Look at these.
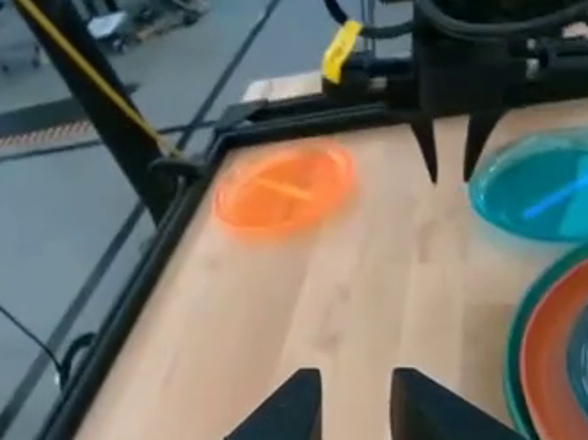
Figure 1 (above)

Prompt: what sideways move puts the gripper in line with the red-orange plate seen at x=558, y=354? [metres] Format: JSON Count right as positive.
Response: {"right_m": 0.14}

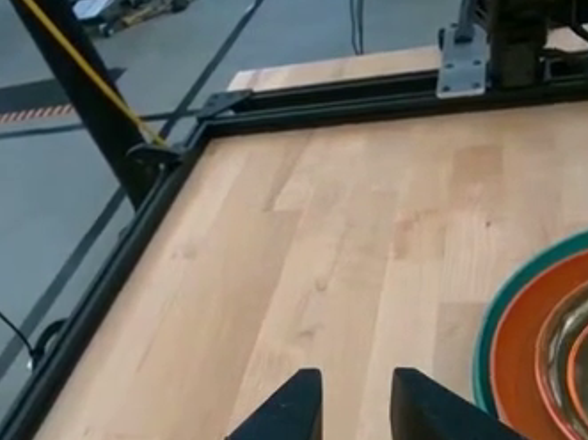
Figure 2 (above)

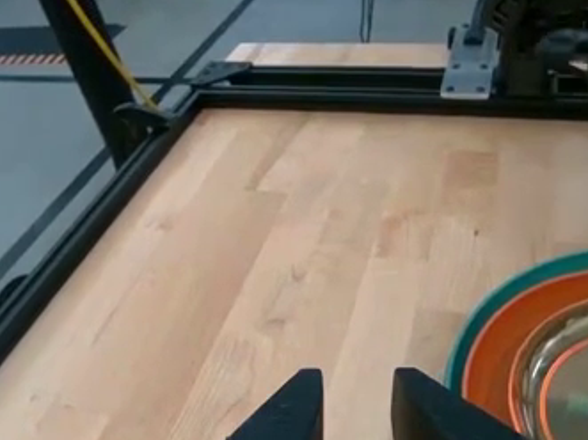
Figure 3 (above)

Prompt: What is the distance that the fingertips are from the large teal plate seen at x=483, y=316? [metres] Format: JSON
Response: {"answer_m": 0.27}

